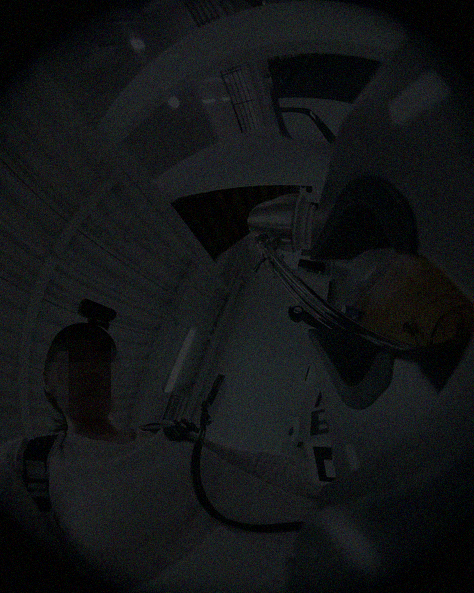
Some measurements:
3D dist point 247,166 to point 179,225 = 0.97 meters.
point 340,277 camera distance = 2.20 meters.
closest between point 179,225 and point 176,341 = Point 179,225.
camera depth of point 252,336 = 2.83 meters.
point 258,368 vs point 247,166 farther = Point 258,368.
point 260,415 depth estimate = 2.19 meters.
